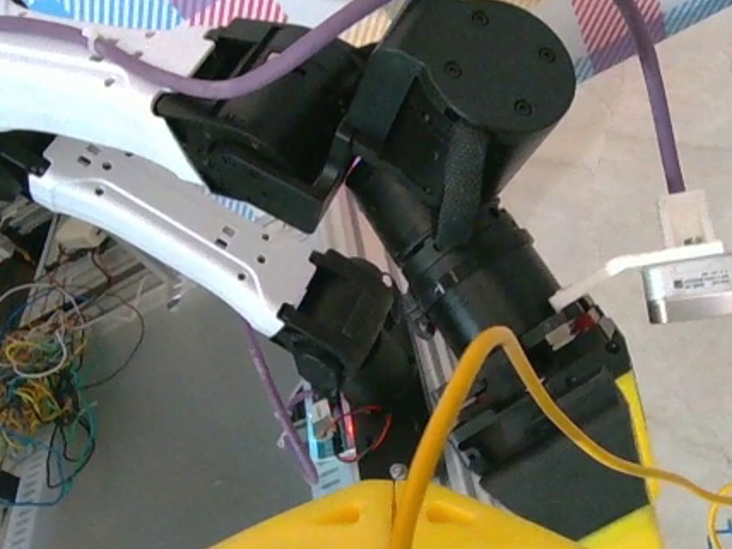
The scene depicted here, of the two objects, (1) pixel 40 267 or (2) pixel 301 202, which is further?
(1) pixel 40 267

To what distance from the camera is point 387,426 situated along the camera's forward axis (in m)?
0.55

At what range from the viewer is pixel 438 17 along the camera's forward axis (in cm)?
22.9

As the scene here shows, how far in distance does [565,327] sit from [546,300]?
0.02 metres

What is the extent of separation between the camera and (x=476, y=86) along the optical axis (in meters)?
0.22

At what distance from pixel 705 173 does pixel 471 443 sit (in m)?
0.42

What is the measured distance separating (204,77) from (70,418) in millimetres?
584

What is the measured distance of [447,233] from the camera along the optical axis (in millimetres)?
268

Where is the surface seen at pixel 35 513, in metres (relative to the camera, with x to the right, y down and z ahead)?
(-0.348, 0.252, 0.715)

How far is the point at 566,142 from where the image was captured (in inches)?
25.90

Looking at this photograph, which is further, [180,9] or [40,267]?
[40,267]

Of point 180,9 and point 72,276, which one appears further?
point 72,276

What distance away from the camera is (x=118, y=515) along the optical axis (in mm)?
653

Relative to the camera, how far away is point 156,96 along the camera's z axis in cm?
30.1

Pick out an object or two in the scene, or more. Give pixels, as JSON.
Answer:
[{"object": "orange-yellow cable", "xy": [406, 519]}]

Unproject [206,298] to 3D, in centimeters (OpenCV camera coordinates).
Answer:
(-18.7, 2.8, 79.3)

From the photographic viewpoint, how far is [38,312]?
3.191ft

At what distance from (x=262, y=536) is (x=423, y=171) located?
193 mm
